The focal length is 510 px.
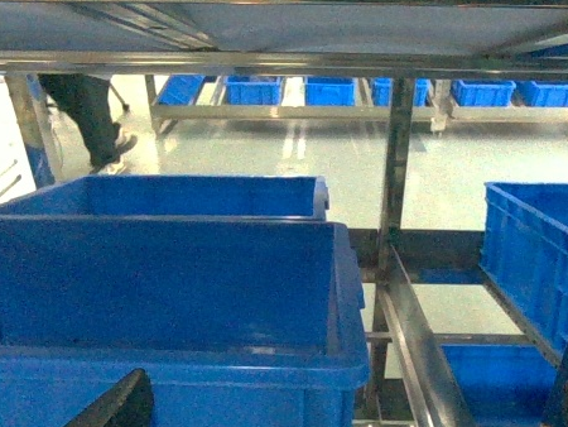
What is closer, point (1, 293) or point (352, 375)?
point (352, 375)

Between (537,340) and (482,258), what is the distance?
0.283 m

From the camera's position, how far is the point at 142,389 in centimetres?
9.7

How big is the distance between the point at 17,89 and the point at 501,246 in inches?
35.92

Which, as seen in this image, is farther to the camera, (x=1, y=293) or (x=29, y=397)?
(x=1, y=293)

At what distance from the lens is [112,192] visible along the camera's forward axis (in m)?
0.987

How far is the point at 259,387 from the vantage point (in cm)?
29.4

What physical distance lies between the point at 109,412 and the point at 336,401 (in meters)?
0.242

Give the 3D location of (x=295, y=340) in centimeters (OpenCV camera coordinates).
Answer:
(1.5, 16.3, 64.2)

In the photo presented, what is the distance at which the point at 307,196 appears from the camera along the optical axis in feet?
3.119

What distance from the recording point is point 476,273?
0.982 metres

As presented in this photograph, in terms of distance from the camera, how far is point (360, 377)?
11.50 inches

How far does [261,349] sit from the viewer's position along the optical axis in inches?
25.75

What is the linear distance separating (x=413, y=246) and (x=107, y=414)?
95.2 cm

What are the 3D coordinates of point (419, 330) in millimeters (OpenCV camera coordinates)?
(174, 150, 636)

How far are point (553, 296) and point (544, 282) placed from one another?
0.032m

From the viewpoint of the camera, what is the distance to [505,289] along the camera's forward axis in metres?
0.823

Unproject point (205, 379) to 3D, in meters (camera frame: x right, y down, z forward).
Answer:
(-0.045, 0.096, 0.291)

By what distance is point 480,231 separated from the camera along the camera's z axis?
0.970 meters

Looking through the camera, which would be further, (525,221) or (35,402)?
(525,221)

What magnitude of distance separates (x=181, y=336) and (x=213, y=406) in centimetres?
35.8
